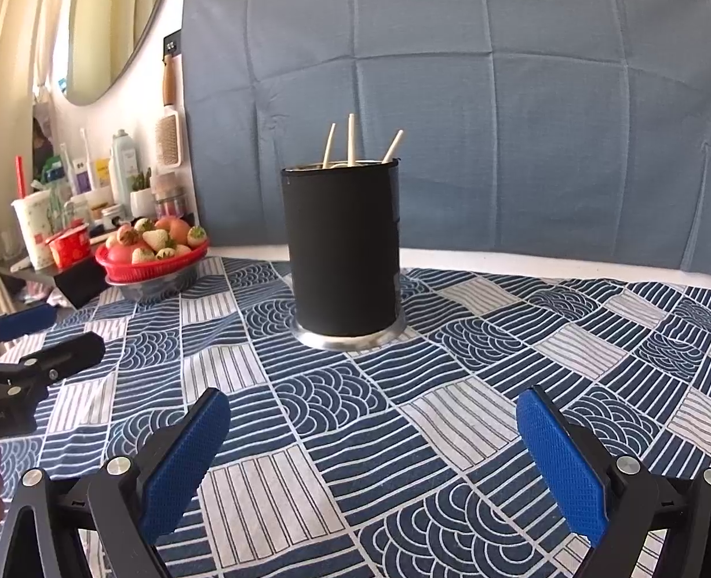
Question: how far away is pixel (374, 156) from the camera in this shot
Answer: Close to 52.5 cm.

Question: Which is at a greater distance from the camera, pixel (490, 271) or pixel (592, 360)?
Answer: I think pixel (490, 271).

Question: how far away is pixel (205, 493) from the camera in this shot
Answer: 17.9 cm.

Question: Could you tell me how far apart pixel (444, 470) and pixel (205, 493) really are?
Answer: Around 14.7 cm, point to point.

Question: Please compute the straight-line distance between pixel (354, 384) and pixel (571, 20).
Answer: Roughly 56.1 cm.

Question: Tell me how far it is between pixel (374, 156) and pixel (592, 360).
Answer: Around 41.7 cm.

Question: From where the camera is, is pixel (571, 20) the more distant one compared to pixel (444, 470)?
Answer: yes

